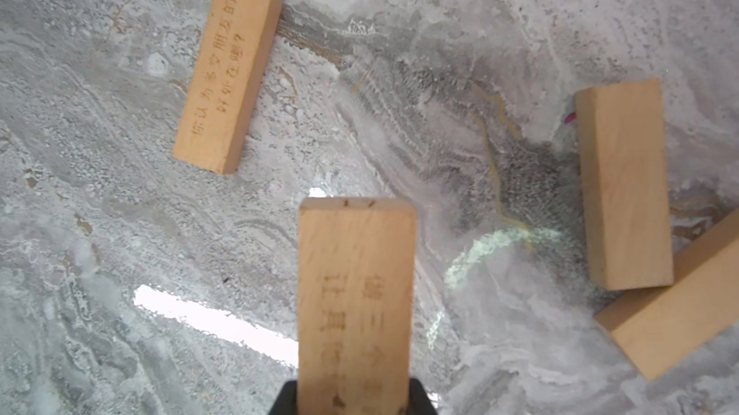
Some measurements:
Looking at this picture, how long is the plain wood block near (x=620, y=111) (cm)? 7.4cm
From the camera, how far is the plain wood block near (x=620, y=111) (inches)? 5.6in
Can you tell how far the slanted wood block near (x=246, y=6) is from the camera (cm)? 15.2cm
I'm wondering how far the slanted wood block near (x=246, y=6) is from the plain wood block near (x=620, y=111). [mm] 152mm
